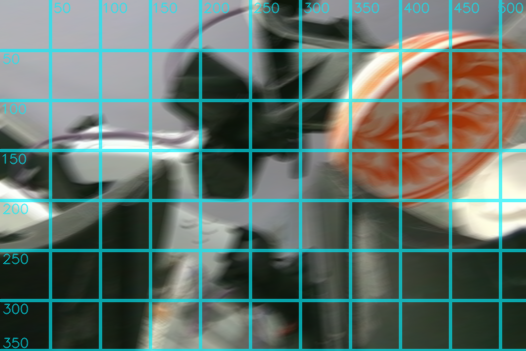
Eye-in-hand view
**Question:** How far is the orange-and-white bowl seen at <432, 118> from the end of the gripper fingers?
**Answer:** ~5.8in

